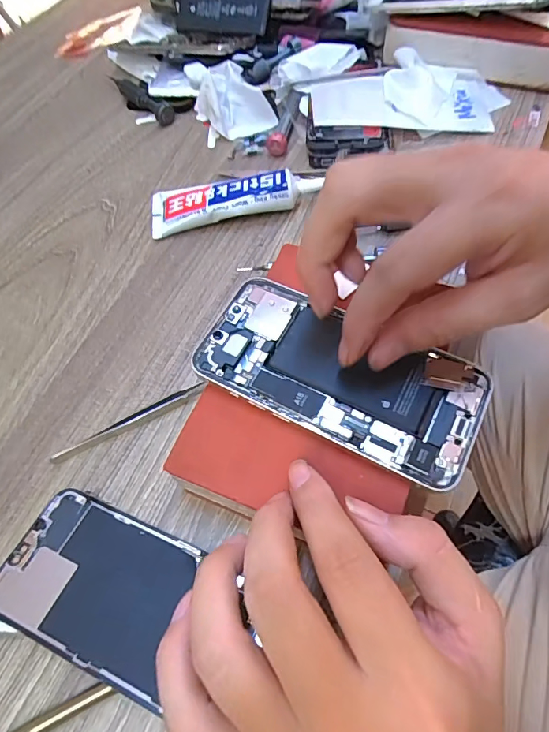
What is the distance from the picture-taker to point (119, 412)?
283 millimetres

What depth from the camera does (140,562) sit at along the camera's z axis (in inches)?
9.34

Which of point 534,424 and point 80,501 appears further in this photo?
point 534,424

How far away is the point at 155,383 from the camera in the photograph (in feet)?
0.956

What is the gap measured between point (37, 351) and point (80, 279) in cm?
6.6

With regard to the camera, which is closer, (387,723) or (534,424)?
(387,723)

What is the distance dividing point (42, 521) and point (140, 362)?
10.9 centimetres

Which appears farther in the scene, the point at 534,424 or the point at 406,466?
the point at 534,424

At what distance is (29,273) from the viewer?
347mm

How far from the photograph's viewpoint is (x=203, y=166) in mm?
394

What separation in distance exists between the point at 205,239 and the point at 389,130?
181mm

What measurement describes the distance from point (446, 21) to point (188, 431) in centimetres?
41.8

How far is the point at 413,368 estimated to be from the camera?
0.760ft

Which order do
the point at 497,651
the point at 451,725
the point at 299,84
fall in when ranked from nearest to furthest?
1. the point at 451,725
2. the point at 497,651
3. the point at 299,84

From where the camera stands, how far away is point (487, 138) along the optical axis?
38.4cm

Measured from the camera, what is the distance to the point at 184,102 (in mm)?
430

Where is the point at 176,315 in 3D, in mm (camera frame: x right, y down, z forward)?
(-69, -36, 317)

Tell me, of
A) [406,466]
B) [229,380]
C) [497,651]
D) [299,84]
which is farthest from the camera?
[299,84]

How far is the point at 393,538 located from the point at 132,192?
341 millimetres

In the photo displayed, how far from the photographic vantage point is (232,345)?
0.808 feet

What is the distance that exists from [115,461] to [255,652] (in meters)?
0.155

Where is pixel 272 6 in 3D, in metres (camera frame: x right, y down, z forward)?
(-0.002, -0.358, 0.448)

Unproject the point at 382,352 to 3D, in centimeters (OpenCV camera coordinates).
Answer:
(5.1, -0.6, 21.1)
